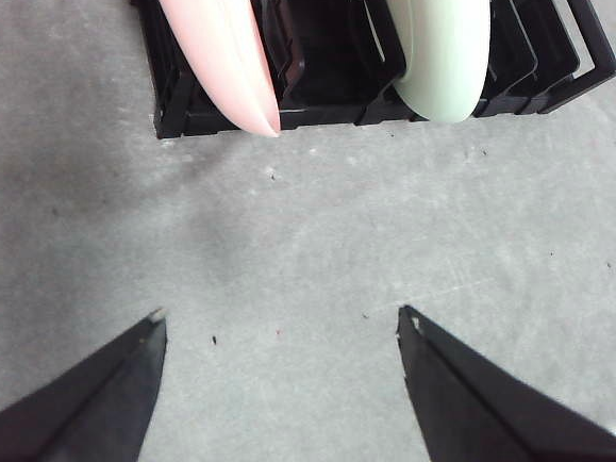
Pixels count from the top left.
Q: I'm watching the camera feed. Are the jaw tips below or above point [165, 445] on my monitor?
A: Above.
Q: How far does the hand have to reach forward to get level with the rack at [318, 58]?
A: 30.3 cm.
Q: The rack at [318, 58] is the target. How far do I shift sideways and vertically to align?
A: Right 2.7 cm / up 4.7 cm.
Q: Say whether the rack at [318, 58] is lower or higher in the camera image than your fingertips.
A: Higher.
